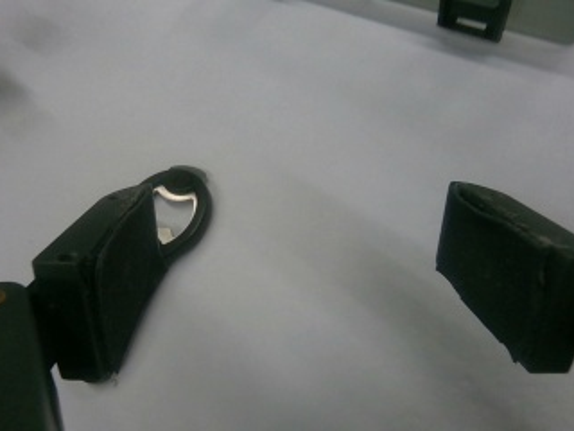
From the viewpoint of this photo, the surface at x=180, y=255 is 168mm away.
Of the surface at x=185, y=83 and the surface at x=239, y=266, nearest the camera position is the surface at x=239, y=266.
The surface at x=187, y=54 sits 227mm from the camera.
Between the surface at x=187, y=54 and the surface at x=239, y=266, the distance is 140mm.
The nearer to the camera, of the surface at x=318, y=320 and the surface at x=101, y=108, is the surface at x=318, y=320.
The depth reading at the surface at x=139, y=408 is 143mm.
